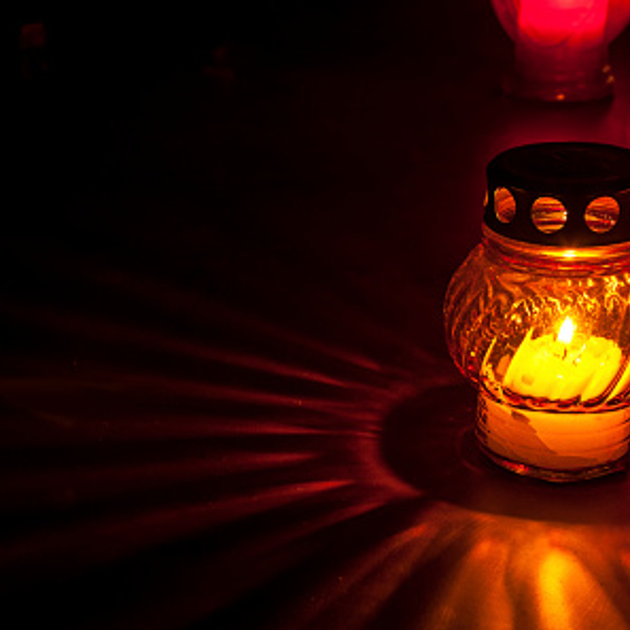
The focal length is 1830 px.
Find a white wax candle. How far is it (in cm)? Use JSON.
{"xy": [563, 365], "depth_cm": 66.4}
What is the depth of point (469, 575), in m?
0.620
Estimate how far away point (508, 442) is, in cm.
67.9
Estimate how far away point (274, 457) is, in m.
0.695
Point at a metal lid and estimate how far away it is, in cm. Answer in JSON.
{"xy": [569, 194], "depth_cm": 62.0}
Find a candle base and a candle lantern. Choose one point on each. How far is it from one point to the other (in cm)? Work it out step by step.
Candle base: pixel (556, 440), depth ≈ 66.7 cm
Candle lantern: pixel (565, 308), depth ≈ 66.0 cm
Offset in the image plane ≈ 4.8 cm
Depth offset = 66.7 − 66.0 = 0.7 cm
Straight-line distance = √(offset in the image plane² + depth offset²) = √(4.8² + 0.7²) = 4.9 cm
